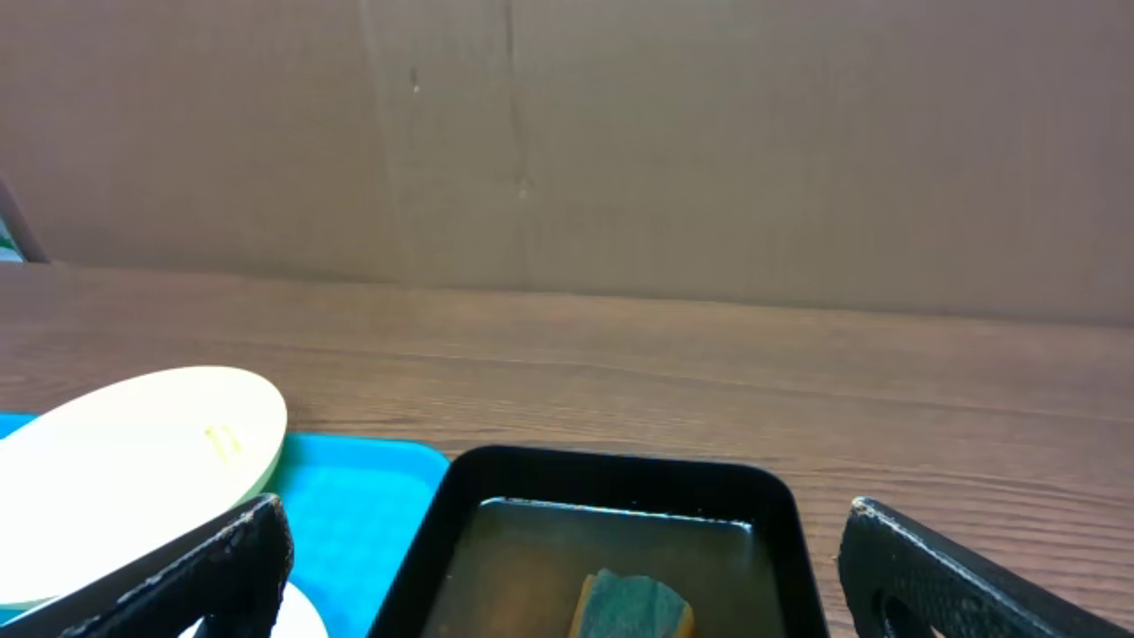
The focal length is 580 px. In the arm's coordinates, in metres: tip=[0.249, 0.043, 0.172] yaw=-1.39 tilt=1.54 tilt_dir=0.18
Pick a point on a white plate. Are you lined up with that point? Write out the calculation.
White plate: pixel (139, 459)
Where the gripper would land if lowered vertically: below the image
Gap right in the image ≈ -0.287 m
Gap up in the image ≈ 0.225 m
Image right, in the arm's axes = (cos(yaw), sin(yaw)) = (cos(-1.39), sin(-1.39)) = (0.180, -0.984)
Image up, in the arm's axes = (-sin(yaw), cos(yaw)) = (0.984, 0.180)
Move = gap right × image right + gap up × image up = -0.287 × (0.180, -0.984) + 0.225 × (0.984, 0.180) = (0.170, 0.323) m
Target = tip + move = (0.249, 0.043) + (0.170, 0.323) = (0.419, 0.366) m
Length of the move = √(0.170² + 0.323²) = 0.365 m
Lined up (within 0.02 m)? 0.365 ≥ 0.02, so no
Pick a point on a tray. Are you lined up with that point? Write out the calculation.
Tray: pixel (544, 514)
Where the gripper would land if lowered vertically: below the image
Gap right in the image ≈ -0.016 m
Gap up in the image ≈ 0.185 m
Image right, in the arm's axes = (cos(yaw), sin(yaw)) = (cos(-1.39), sin(-1.39)) = (0.180, -0.984)
Image up, in the arm's axes = (-sin(yaw), cos(yaw)) = (0.984, 0.180)
Move = gap right × image right + gap up × image up = -0.016 × (0.180, -0.984) + 0.185 × (0.984, 0.180) = (0.179, 0.049) m
Target = tip + move = (0.249, 0.043) + (0.179, 0.049) = (0.428, 0.092) m
Length of the move = √(0.179² + 0.049²) = 0.186 m
Lined up (within 0.02 m)? 0.186 ≥ 0.02, so no
